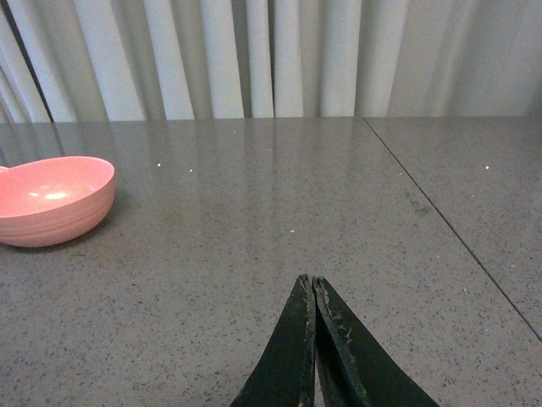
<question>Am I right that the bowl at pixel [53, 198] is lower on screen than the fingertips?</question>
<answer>no</answer>
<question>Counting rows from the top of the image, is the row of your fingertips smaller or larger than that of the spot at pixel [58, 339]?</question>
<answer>smaller</answer>
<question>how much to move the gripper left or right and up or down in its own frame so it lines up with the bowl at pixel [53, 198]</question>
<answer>left by 0.259 m, down by 0.114 m</answer>
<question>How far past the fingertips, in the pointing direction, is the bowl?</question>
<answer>about 0.261 m</answer>
